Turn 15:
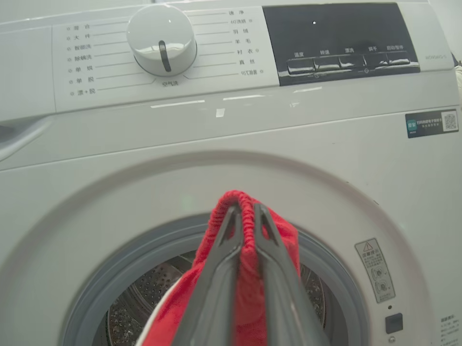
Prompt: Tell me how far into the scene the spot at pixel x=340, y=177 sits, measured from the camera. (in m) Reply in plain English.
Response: Roughly 0.205 m.

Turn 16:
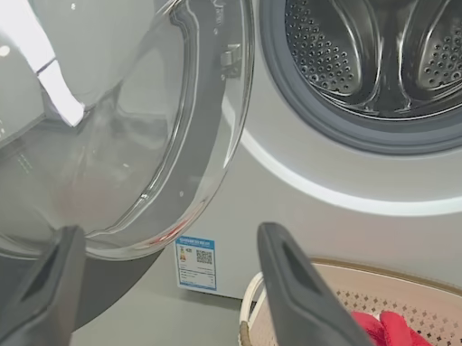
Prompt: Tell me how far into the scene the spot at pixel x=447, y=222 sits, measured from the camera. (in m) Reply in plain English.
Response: 0.559 m.

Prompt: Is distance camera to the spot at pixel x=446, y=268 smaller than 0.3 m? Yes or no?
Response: No.

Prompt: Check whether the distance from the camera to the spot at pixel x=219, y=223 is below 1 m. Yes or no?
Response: Yes.

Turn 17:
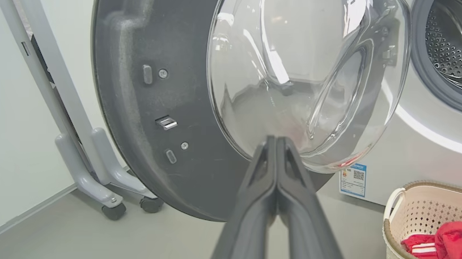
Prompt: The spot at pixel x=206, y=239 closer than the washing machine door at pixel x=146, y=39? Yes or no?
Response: No.

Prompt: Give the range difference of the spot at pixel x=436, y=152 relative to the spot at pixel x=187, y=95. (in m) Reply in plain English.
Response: It's 0.232 m deeper.

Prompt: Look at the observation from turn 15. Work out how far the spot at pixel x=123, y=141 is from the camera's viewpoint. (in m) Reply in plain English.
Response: It's roughly 0.189 m from the lens.

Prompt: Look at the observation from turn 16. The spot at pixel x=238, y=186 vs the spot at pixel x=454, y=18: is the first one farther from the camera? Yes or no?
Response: Yes.

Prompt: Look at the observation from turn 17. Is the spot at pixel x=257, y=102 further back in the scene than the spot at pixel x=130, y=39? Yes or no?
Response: Yes.

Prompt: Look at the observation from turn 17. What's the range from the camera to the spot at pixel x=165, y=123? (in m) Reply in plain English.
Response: Estimated at 0.264 m.

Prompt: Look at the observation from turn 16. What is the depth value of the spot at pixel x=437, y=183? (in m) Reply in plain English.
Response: The camera is 0.559 m from the spot at pixel x=437, y=183.

